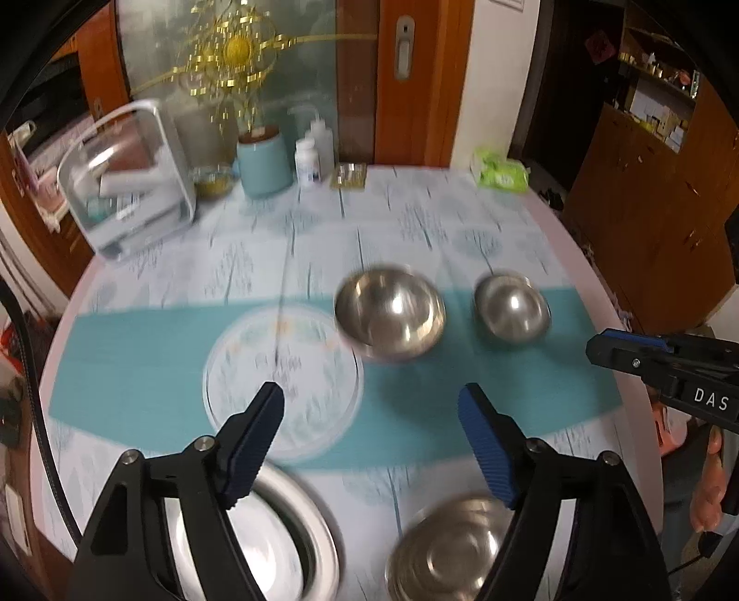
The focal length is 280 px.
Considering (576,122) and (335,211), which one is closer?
(335,211)

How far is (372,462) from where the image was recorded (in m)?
0.271

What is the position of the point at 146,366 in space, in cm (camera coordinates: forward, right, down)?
(31.6, -32.2, 7.7)

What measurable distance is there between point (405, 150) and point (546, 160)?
2802mm

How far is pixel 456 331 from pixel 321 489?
256mm

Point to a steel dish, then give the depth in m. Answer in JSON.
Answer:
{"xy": [448, 550], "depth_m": 0.201}

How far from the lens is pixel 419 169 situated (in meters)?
0.616

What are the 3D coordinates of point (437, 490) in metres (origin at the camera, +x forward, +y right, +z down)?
(0.252, 0.073, 0.186)

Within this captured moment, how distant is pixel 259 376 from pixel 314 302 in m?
0.126

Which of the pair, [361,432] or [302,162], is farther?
[302,162]

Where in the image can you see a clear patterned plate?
[282,377]

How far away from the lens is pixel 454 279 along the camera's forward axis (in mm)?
415

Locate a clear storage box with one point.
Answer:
(127, 185)

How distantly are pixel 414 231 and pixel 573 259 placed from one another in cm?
34.1

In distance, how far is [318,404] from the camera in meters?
0.306

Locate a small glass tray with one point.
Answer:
(349, 176)

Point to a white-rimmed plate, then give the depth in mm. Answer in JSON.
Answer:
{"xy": [282, 536], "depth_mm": 198}

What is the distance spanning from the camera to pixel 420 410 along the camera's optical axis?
0.305 metres

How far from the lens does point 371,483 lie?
0.258m

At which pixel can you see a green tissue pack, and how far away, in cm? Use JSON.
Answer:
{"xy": [501, 174], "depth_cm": 56.4}

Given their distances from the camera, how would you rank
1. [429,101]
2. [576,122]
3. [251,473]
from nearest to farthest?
[251,473], [429,101], [576,122]

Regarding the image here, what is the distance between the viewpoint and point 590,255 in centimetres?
146.2

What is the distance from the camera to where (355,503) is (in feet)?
0.803
